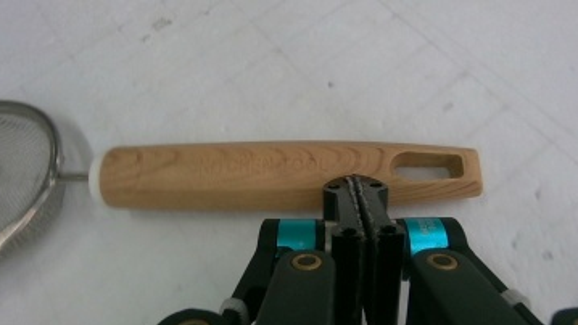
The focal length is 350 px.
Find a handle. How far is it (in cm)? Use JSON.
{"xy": [251, 176], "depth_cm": 10.7}
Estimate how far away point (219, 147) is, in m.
0.110
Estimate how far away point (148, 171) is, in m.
0.107
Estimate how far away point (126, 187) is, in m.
0.107
